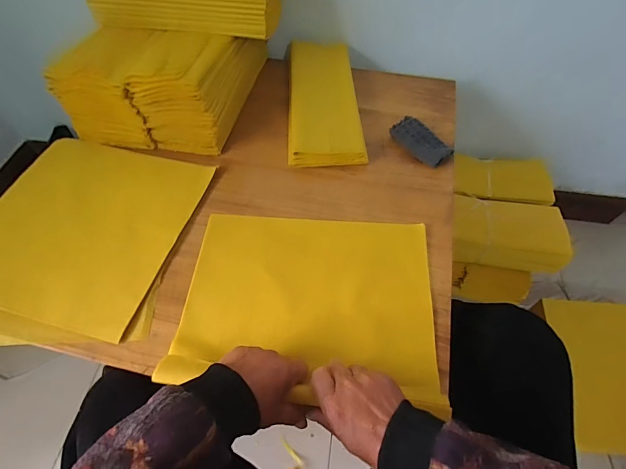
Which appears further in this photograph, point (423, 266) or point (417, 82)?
point (417, 82)

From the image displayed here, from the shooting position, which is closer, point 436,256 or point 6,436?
point 436,256

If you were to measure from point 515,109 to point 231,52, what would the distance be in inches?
34.76

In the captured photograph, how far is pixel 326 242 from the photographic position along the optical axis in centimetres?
48.4

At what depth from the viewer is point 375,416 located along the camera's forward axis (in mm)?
319

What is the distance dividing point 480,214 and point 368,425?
0.565m

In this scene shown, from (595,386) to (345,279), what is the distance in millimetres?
930

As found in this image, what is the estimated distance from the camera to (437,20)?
39.85 inches

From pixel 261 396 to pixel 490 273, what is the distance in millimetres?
653

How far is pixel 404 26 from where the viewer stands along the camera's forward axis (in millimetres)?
1051

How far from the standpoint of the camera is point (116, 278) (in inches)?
18.24

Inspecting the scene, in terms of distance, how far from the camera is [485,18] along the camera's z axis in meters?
0.951

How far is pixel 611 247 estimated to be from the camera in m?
1.113

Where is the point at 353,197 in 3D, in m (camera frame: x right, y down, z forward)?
(0.064, -0.059, 0.543)

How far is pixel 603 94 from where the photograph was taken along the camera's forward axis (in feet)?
2.873

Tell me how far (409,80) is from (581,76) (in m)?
0.550

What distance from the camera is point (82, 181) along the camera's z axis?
1.861 feet

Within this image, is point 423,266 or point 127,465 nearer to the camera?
point 127,465

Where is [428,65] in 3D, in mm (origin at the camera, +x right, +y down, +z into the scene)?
(364, -533, 1077)

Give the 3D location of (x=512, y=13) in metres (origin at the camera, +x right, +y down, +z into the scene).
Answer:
(0.530, -0.589, 0.912)

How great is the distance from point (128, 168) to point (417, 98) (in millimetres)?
547

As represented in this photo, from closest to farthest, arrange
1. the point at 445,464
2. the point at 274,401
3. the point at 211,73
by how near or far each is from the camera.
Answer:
the point at 445,464 < the point at 274,401 < the point at 211,73

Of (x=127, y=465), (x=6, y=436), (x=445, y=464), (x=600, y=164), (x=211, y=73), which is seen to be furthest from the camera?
(x=600, y=164)
